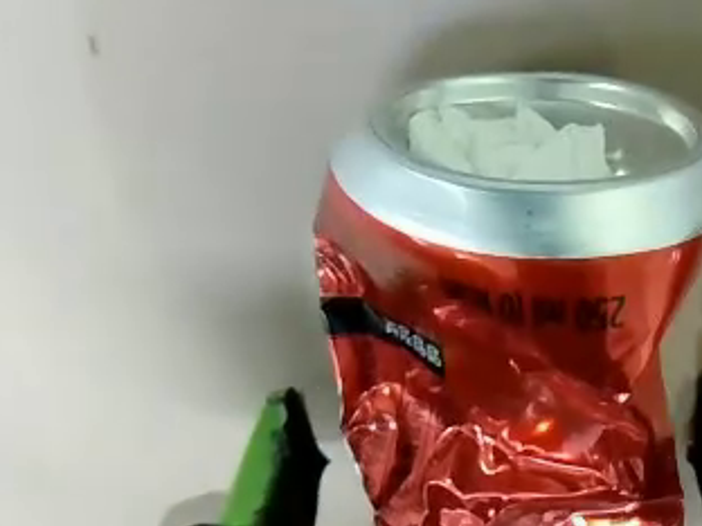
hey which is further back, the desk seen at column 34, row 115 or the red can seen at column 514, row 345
desk
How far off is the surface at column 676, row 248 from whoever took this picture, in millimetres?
89
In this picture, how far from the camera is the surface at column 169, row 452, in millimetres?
180
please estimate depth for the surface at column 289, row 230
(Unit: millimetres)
143
